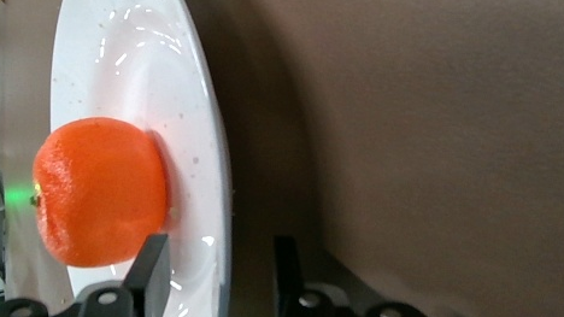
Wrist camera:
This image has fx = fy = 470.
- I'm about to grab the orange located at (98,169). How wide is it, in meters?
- Around 0.060 meters.
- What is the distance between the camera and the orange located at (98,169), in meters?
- Around 0.213 meters.
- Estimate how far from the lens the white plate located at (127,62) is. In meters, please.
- Around 0.270 meters.
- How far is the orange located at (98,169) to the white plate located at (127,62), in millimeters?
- Around 78 millimeters.
